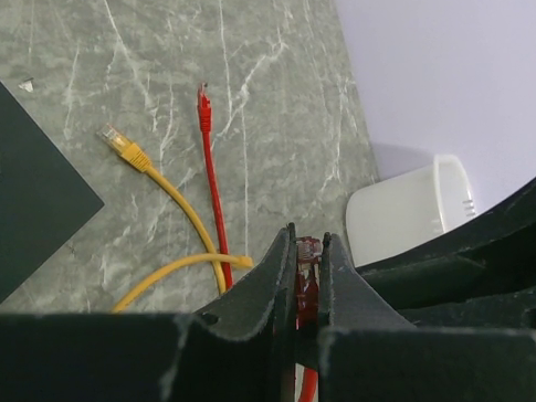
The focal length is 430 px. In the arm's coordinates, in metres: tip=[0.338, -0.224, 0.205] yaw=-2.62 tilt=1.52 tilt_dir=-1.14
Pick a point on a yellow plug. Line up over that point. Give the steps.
Yellow plug: pixel (126, 148)
Where the gripper would land: (10, 317)
Gap right in the picture ≈ 0.021 m
Gap up in the picture ≈ 0.124 m
Picture right, in the arm's axes = (cos(yaw), sin(yaw)) = (cos(-2.62), sin(-2.62)) = (-0.867, -0.498)
Picture up, in the arm's axes = (-sin(yaw), cos(yaw)) = (0.498, -0.867)
Move = gap right * picture right + gap up * picture up = 0.021 * (-0.867, -0.498) + 0.124 * (0.498, -0.867) = (0.044, -0.118) m
Target = tip + move = (0.338, -0.224) + (0.044, -0.118) = (0.382, -0.342) m
Length of the move = sqrt(0.044^2 + (-0.118)^2) = 0.126 m
Already lined up (within 0.02 m)? 0.126 >= 0.02, so no
